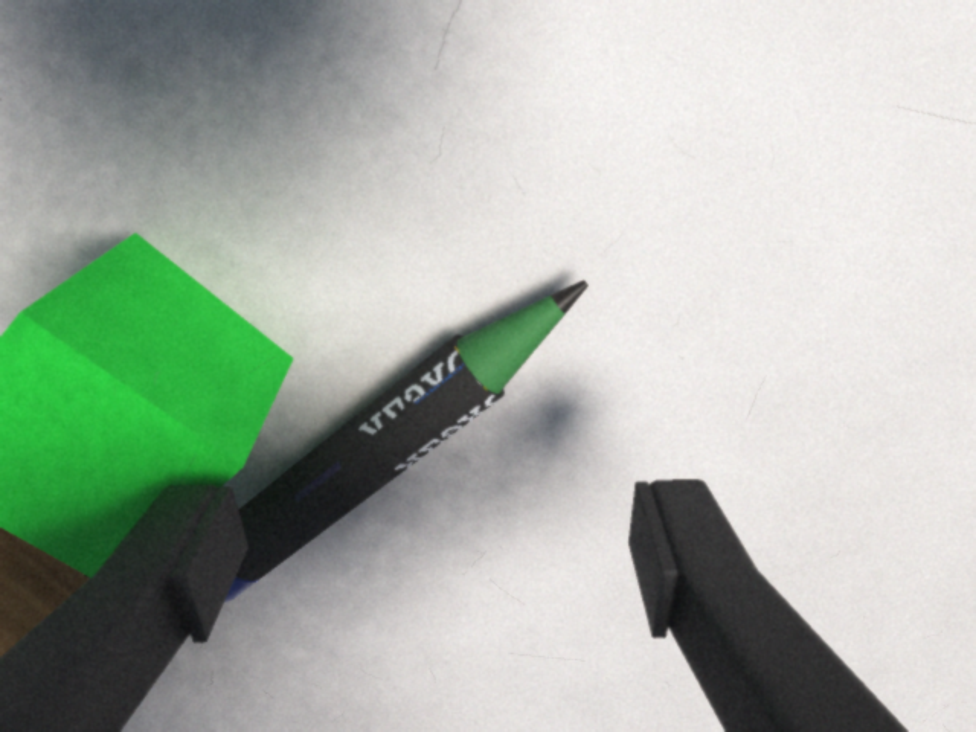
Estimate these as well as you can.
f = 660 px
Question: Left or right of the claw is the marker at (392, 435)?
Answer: To grasp the marker at (392, 435), the jaws have to slide left.

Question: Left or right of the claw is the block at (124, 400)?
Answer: To grasp the block at (124, 400), the jaws have to slide left.

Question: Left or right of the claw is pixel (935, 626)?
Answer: To grasp pixel (935, 626), the jaws have to slide right.

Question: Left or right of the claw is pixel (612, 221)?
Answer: To grasp pixel (612, 221), the jaws have to slide right.

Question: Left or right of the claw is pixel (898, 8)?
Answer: To grasp pixel (898, 8), the jaws have to slide right.

